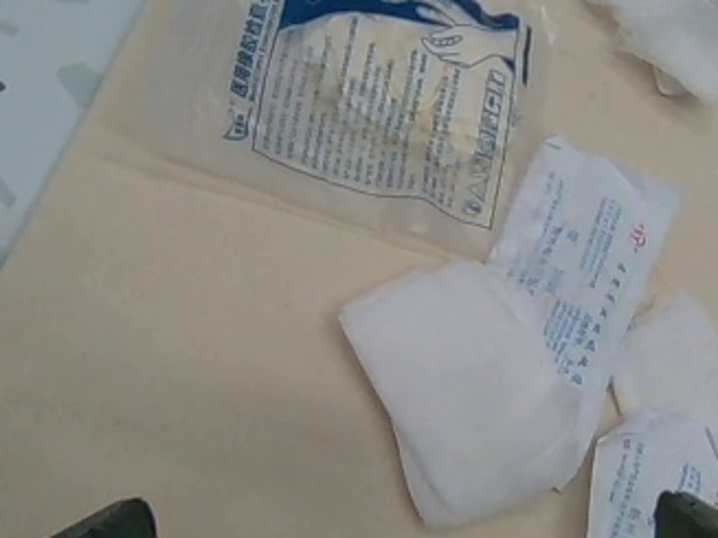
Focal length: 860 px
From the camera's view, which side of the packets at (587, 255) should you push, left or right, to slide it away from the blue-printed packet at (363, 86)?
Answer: left
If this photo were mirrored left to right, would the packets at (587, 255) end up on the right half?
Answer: no
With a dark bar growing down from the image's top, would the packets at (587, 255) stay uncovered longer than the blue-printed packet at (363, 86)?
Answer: yes
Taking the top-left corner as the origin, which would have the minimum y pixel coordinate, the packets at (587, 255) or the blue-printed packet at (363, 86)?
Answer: the blue-printed packet
